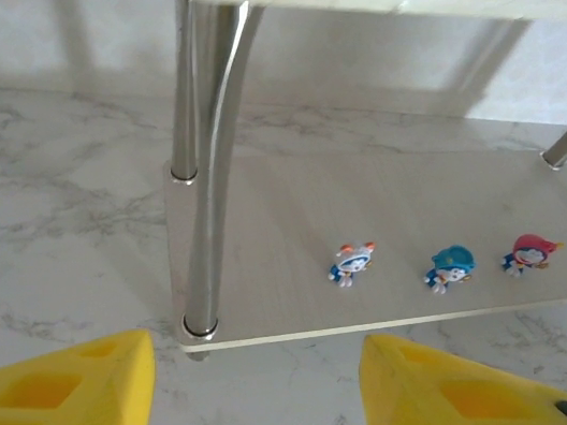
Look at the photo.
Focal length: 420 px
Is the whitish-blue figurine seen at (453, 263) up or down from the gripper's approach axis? down
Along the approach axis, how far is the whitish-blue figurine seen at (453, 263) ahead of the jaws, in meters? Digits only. 0.229
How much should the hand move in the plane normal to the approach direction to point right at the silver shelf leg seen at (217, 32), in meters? left 0.014, up 0.061
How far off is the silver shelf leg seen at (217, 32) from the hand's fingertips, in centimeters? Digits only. 9.4
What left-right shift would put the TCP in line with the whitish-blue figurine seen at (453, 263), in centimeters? right 16.4
